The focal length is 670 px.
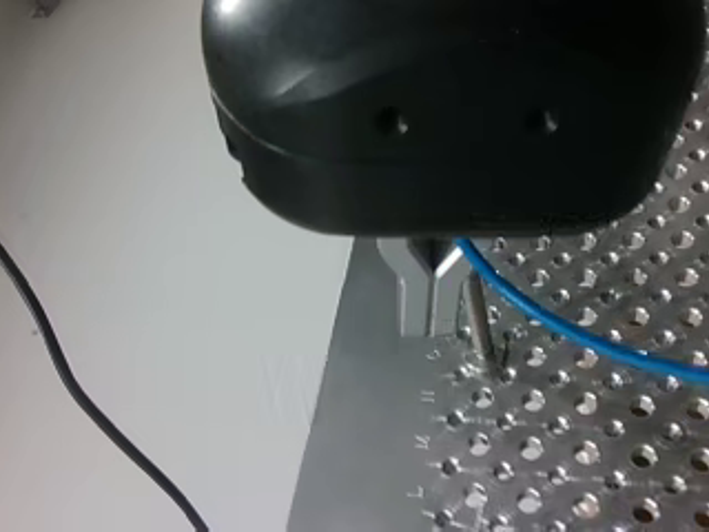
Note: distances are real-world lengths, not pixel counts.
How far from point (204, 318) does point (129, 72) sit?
25.0 centimetres

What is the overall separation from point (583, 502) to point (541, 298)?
0.09m

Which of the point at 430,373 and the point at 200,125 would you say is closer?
the point at 430,373

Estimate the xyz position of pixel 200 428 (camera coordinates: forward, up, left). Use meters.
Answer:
(0.303, -0.073, 0.069)

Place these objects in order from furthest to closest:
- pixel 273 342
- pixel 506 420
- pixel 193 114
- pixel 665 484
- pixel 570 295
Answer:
pixel 193 114 > pixel 273 342 > pixel 570 295 > pixel 506 420 > pixel 665 484

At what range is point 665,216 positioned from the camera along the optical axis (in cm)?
30.0

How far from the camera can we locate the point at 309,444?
11.08 inches

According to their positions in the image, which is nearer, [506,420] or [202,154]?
[506,420]

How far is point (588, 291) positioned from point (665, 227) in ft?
0.16

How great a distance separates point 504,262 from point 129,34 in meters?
0.38

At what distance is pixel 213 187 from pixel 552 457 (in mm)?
248

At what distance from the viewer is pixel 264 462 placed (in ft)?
0.94

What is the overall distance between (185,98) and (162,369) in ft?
0.70

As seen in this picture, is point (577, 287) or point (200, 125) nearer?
point (577, 287)

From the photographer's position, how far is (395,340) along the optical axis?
300 millimetres

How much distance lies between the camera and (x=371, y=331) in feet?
1.00

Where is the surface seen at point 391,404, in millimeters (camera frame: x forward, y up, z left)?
(282, -58, -15)

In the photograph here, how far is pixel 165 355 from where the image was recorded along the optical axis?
0.33 metres

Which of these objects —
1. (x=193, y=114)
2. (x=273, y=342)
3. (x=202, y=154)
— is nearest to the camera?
(x=273, y=342)

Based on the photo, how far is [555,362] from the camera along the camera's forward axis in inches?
10.75

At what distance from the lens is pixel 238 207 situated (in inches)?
15.13

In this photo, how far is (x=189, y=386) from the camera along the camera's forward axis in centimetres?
31.8

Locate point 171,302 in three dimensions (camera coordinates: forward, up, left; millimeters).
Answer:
(353, -19, 95)
